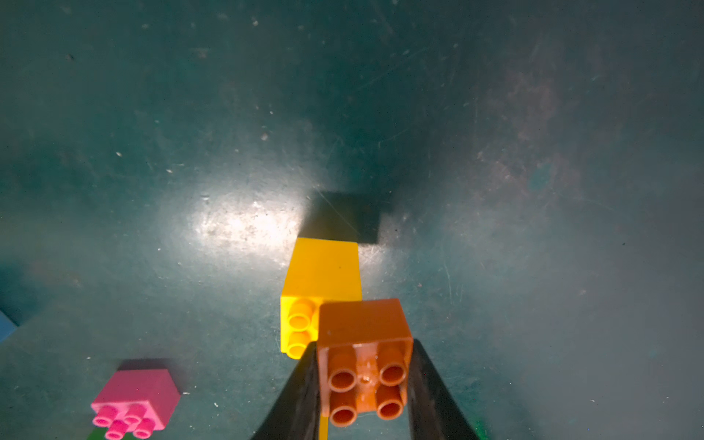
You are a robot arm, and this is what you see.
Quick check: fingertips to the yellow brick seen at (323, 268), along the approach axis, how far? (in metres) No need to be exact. I'd say 0.03 metres.
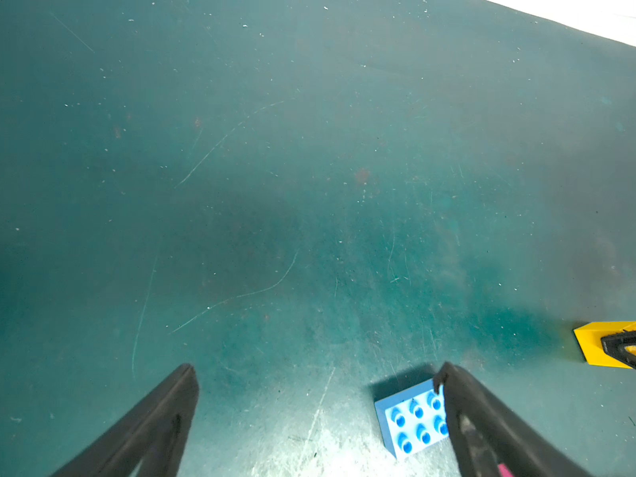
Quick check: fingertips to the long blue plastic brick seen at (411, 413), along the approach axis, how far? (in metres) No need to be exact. I'd say 0.06 metres.
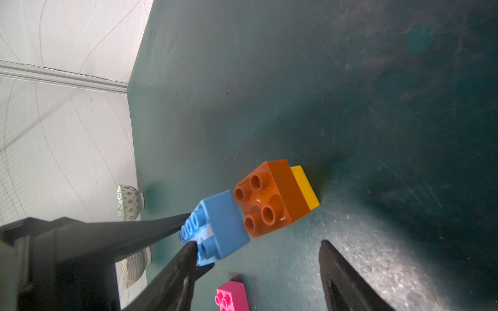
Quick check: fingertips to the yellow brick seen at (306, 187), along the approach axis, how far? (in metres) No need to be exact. I'd say 0.05 metres.
